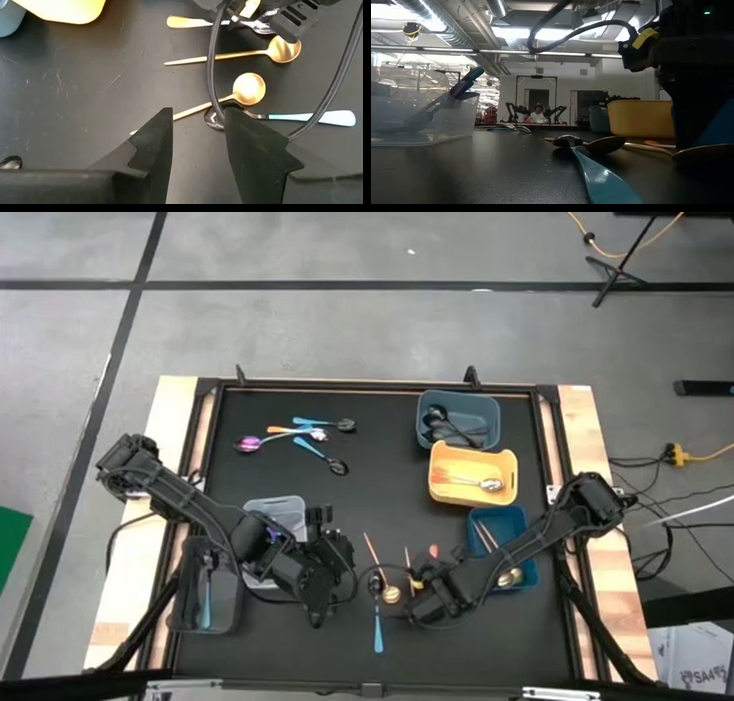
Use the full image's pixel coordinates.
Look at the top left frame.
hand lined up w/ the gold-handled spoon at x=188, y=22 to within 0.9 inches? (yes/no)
yes
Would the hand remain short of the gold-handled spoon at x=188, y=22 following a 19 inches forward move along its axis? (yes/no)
no
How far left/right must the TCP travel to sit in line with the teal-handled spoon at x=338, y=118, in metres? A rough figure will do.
My estimate is 0.17 metres right.
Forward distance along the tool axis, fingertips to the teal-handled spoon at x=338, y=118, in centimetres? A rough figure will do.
That'd be 16 centimetres.
